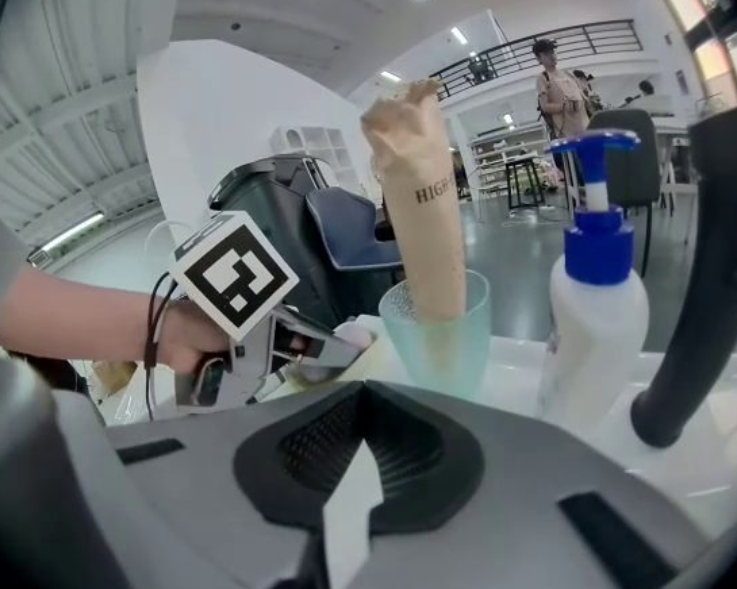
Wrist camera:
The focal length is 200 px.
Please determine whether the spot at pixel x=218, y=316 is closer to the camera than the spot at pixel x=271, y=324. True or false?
true
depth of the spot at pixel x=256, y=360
13.4 centimetres
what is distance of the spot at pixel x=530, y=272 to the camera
106.3 centimetres
